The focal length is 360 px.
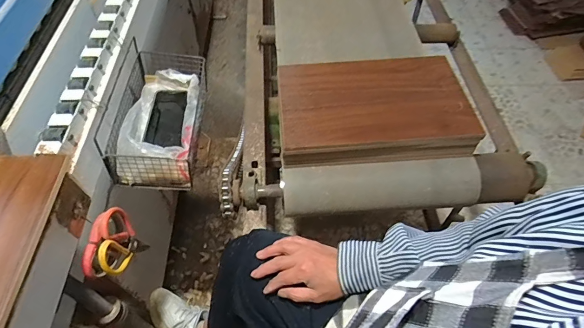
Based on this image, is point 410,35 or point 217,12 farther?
point 217,12

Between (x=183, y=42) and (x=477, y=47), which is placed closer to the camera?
(x=183, y=42)

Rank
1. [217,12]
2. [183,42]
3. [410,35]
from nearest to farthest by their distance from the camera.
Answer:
[410,35] → [183,42] → [217,12]

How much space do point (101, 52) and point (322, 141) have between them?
416 mm

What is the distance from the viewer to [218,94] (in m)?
1.918

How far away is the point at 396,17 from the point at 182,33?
87.6 cm

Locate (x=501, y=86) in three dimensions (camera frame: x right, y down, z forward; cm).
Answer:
(126.7, -46.7, 218.4)

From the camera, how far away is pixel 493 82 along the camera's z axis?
220.9 centimetres

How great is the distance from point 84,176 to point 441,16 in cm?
111.8

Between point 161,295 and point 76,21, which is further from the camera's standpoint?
point 161,295

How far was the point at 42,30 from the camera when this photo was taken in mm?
610

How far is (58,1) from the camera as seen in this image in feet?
2.192

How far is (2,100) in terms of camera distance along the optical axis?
0.525 m

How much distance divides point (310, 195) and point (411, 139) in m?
0.226

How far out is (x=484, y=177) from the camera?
2.460 ft

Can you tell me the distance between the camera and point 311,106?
75.8cm

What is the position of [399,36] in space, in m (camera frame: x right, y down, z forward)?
(0.324, -0.387, 1.094)

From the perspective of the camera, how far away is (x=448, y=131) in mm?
711

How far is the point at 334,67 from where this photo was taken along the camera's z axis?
0.840 meters

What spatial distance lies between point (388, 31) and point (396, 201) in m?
0.600

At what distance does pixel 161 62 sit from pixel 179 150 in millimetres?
224

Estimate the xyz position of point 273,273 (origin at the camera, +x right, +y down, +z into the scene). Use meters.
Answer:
(-0.028, 0.169, 0.558)

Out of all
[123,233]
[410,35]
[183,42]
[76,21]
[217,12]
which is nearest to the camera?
[123,233]
